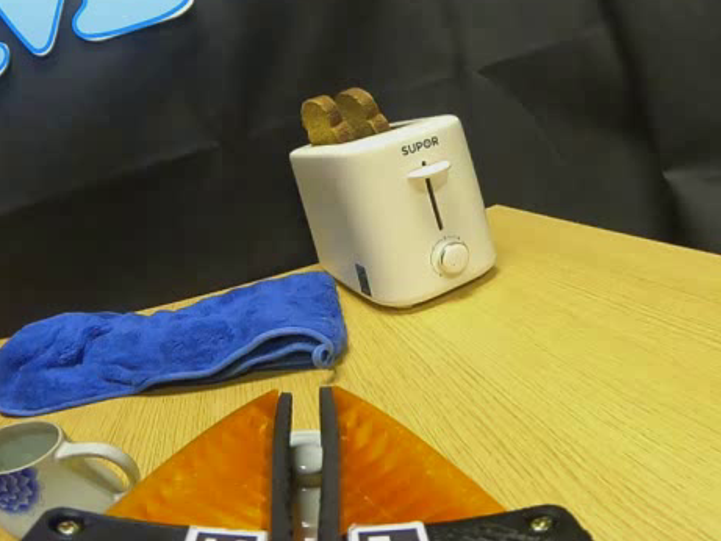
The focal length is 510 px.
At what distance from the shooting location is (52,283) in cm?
55.4

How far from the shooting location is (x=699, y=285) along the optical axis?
304 millimetres

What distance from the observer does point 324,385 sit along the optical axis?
1.104 ft

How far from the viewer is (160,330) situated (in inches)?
16.91

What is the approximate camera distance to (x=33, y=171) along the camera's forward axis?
504 millimetres

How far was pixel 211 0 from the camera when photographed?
0.514 metres

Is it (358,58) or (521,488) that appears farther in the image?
(358,58)

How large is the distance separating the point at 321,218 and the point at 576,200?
37.9cm

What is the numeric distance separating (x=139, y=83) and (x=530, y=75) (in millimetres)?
529

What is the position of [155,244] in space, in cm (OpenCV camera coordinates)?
(-25.6, -3.0, 58.5)

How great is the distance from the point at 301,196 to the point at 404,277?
0.231 m

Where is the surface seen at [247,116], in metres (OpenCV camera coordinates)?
(-0.139, -0.215, 0.576)

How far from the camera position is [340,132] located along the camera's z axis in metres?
0.456

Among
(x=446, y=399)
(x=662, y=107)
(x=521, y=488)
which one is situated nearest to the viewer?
(x=521, y=488)

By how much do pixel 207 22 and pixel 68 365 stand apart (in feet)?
1.576

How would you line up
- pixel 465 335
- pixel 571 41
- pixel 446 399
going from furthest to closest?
pixel 571 41
pixel 465 335
pixel 446 399

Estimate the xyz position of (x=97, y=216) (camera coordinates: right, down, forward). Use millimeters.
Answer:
(-324, -66, 549)

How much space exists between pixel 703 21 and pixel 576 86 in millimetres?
214

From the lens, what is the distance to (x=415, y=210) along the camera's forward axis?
0.398 metres

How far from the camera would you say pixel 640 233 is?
0.606 meters

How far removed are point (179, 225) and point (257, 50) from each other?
27.3 centimetres

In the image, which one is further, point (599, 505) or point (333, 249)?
point (333, 249)

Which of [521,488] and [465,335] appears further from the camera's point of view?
[465,335]
